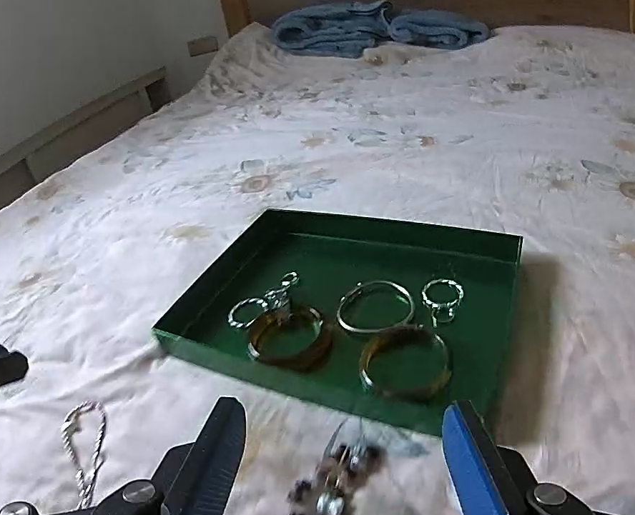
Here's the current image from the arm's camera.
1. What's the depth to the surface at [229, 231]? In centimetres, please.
57.9 cm
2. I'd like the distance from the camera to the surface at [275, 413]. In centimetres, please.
32.4 cm
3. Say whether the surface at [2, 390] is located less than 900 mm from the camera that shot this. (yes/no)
yes
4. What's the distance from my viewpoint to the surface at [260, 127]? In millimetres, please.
979 mm
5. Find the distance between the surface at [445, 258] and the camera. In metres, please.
0.445 m
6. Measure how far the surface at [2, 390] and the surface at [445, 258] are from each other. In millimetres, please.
528 mm
